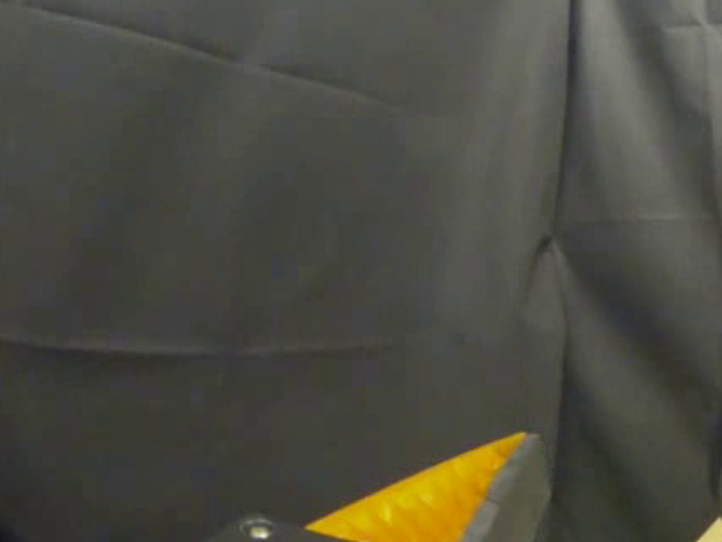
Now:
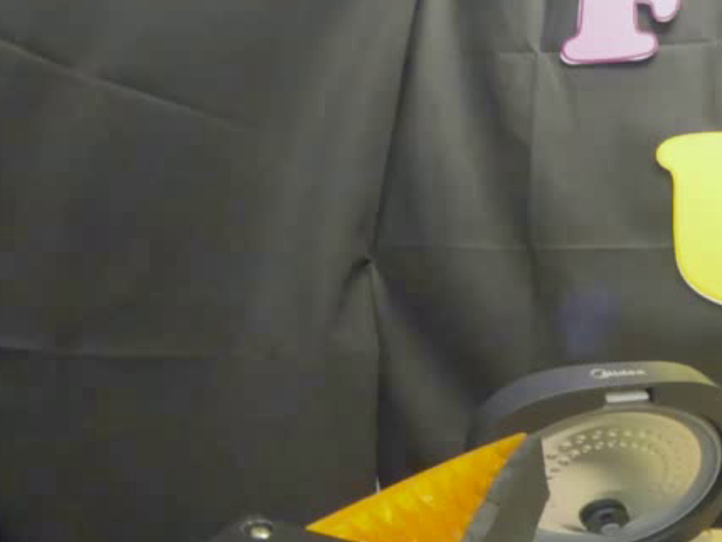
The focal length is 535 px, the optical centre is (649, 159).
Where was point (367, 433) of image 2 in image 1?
[551, 413]
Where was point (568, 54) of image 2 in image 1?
out of view
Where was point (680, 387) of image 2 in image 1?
out of view
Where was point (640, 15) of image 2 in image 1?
out of view
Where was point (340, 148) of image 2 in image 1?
[516, 129]
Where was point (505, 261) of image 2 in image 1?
[693, 231]
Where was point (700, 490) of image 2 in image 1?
out of view
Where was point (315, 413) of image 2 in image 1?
[498, 392]
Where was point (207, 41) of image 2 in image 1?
[374, 28]
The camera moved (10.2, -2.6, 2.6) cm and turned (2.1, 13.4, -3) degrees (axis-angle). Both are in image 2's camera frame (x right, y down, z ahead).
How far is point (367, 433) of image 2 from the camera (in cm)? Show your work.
Same point in image 1: (551, 413)
Lens distortion: too large to triangulate
Depth ≈ 75.2 cm
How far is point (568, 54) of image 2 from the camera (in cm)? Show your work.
Same point in image 1: out of view, so can't triangulate
Depth ≈ 102.0 cm
